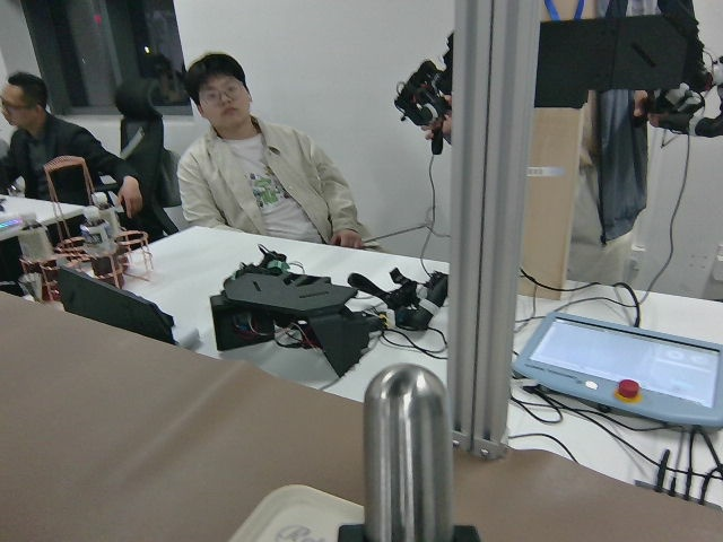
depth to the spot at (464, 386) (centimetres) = 54
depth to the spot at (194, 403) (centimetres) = 69
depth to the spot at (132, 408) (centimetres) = 69
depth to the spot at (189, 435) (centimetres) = 64
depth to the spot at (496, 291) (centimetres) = 49
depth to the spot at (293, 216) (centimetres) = 188
